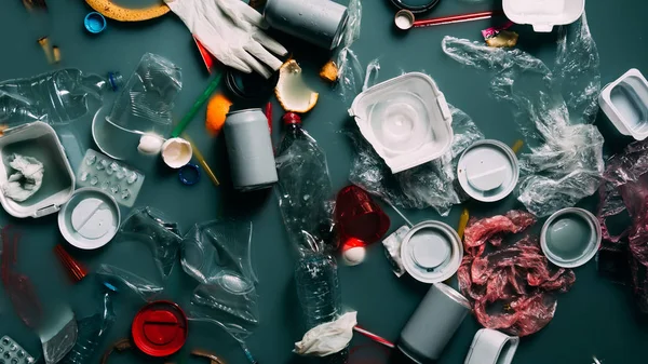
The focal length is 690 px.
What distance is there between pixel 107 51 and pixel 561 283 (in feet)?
5.15

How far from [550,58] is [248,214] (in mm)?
1059

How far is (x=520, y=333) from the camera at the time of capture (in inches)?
83.7

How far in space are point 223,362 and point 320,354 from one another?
32 cm

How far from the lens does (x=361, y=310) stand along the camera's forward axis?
2.14 m

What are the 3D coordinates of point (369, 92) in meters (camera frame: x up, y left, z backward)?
(0.27, -0.14, -2.05)

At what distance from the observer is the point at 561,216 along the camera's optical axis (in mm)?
2133

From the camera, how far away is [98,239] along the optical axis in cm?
208

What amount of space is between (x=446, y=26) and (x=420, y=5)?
10 cm

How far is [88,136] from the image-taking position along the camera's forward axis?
82.7 inches

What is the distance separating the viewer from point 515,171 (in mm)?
2119

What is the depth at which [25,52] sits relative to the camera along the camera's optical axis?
210 cm

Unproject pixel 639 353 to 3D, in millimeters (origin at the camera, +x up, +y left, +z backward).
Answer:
(-548, -1008, -2193)

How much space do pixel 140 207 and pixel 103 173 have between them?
0.50 feet

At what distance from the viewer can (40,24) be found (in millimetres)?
2105

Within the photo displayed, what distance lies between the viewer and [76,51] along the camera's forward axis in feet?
6.91

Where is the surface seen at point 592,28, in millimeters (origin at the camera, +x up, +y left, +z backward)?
(483, -846, -2166)

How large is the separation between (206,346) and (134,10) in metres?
1.05
